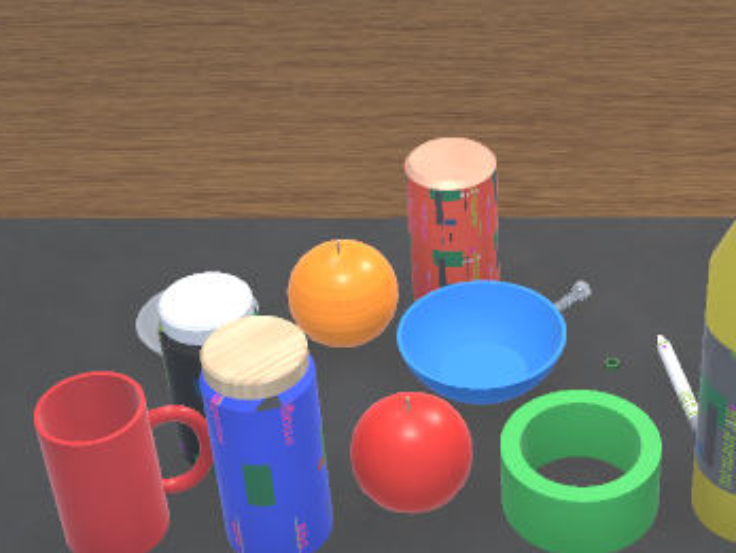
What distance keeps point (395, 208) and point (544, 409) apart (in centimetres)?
158.2

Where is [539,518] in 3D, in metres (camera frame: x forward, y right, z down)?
(0.928, 0.105, 0.148)

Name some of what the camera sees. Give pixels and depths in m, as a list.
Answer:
- can [452, 215]: 1.070 m
- pen [679, 380]: 1.043 m
- jar [266, 439]: 0.879 m

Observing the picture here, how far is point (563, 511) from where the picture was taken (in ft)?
3.001

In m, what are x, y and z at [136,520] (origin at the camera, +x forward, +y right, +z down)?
(0.948, -0.142, 0.150)

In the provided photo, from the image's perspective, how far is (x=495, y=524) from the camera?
0.962m

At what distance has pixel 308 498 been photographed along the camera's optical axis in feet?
3.022

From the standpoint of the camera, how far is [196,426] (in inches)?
37.30

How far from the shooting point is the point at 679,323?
1.107 meters

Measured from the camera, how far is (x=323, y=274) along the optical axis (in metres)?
1.070

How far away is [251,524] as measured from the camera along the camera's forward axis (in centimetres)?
92.4

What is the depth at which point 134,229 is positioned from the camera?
4.107 ft
